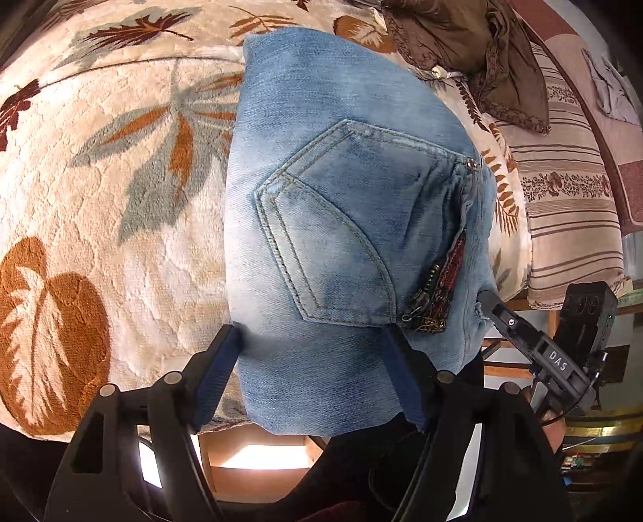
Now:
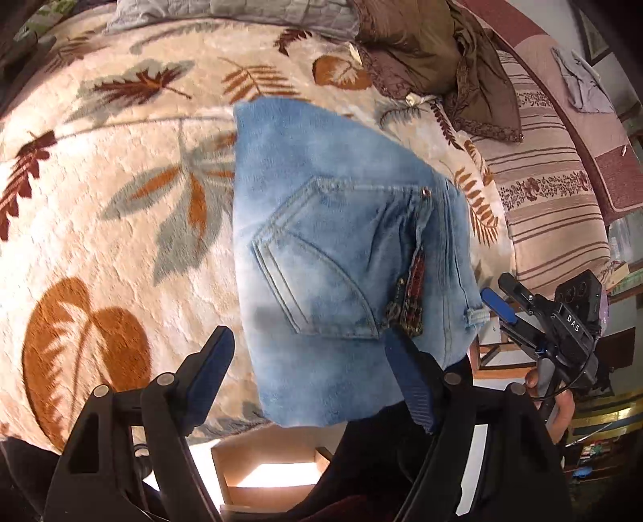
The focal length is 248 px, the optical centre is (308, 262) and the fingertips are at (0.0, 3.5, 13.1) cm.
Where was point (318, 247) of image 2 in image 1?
[342, 208]
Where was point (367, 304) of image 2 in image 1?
[393, 289]
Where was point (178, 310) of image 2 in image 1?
[144, 279]
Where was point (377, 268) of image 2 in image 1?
[413, 246]
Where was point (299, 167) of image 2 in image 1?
[326, 105]
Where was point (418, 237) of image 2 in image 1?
[463, 216]
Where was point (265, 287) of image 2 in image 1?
[265, 255]
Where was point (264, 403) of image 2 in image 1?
[251, 404]
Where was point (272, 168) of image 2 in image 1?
[290, 102]
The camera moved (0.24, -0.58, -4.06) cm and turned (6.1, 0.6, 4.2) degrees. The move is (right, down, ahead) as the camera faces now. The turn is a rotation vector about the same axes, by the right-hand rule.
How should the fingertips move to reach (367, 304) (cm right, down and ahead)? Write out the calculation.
In image 1: (393, 289)
Lens distortion: small
Corrected for the turn = (393, 289) rotated by (-6.1, -0.6, -4.2) degrees = (394, 310)
Parallax in x = 394 - 367 = 27 px
Pixels from centre = 394 - 308 = 86 px
Depth = (focal length * move right - pixels from centre * move ahead) / parallax = (248 * 0.24 - 86 * (-4.06)) / 27 = (59.52 - (-349.16)) / 27 = 408.68 / 27 = 15.1 cm
Right of the camera = (x - centre x) * depth / focal length = (367 - 308) * 15.1 / 248 = 3.6 cm
Down from the camera = (y - centre y) * depth / focal length = (304 - 262) * 15.1 / 248 = 2.6 cm
From the fingertips = (right, down, depth) - fingertips = (3.6, 2.6, 15.1) - (0.0, 3.5, 13.1) = (3.6, -0.9, 2.0) cm
Between the fingers? no
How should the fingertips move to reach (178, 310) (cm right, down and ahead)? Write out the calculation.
In image 1: (144, 279)
Lens distortion: too large to triangulate
Depth ≈ 14.2 cm
Right of the camera ≈ -8.4 cm
Down from the camera ≈ 3.1 cm
From the fingertips = (right, down, depth) - fingertips = (-8.4, 3.1, 14.2) - (0.0, 3.5, 13.1) = (-8.4, -0.4, 1.1) cm
Between the fingers? no
